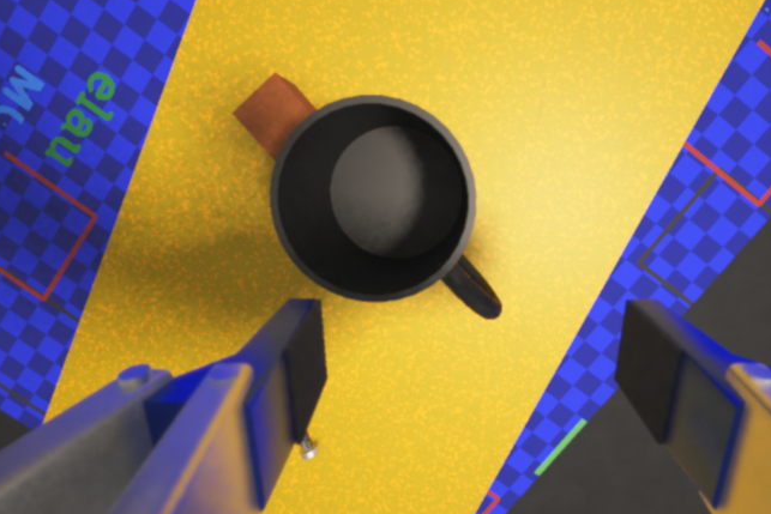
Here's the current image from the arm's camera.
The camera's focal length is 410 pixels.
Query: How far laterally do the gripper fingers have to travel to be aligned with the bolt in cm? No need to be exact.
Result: 9 to the left
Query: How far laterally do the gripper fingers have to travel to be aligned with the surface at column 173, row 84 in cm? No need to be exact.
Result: 15 to the left
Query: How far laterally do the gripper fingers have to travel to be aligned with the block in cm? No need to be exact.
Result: 9 to the left
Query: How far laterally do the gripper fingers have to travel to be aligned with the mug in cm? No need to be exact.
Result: 4 to the left
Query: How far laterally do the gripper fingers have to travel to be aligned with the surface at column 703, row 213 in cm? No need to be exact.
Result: 14 to the right
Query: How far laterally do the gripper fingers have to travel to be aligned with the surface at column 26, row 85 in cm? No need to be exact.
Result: 23 to the left
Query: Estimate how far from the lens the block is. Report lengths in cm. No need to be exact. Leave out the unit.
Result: 20
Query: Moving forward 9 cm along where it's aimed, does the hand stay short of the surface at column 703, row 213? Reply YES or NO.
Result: YES
